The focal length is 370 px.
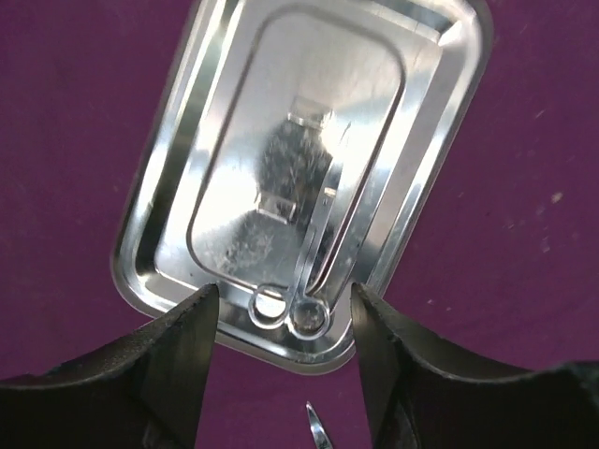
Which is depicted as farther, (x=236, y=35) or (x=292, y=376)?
(x=292, y=376)

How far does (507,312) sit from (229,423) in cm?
20.2

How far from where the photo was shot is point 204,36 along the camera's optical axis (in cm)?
21.2

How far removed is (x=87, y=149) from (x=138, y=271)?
0.083m

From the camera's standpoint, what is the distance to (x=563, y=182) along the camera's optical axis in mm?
221

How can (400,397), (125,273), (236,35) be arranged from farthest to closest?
(125,273) → (236,35) → (400,397)

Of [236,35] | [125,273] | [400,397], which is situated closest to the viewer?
[400,397]

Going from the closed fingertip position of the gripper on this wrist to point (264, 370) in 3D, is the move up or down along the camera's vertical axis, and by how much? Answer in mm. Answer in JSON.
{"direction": "down", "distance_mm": 72}

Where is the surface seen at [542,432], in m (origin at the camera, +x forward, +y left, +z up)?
(0.039, -0.026, -0.022)

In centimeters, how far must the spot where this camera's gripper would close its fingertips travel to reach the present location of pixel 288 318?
9.6

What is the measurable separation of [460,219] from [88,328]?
0.254 metres

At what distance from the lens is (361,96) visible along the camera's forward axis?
8.50 inches

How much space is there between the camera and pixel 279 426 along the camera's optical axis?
25.1cm

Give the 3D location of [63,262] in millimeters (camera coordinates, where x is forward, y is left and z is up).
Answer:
(237, 159, -23)

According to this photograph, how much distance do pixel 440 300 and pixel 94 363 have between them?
0.207 meters

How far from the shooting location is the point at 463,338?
23.8 cm

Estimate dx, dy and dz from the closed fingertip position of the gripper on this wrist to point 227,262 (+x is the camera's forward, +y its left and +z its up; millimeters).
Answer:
(85, 42, 2)

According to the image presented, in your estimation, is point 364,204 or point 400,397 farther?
point 364,204

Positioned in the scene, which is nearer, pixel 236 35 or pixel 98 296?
pixel 236 35

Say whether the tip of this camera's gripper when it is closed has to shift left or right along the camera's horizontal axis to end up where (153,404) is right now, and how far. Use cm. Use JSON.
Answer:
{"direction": "left", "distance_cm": 2.6}

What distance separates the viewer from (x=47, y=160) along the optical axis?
226 mm

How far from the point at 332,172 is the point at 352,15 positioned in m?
0.091

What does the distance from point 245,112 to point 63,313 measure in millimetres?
181

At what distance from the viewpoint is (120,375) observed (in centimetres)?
6.6

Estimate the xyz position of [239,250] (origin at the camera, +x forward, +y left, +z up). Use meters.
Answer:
(0.232, 0.042, -0.014)

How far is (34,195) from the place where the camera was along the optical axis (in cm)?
23.0

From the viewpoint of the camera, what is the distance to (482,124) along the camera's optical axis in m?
0.217
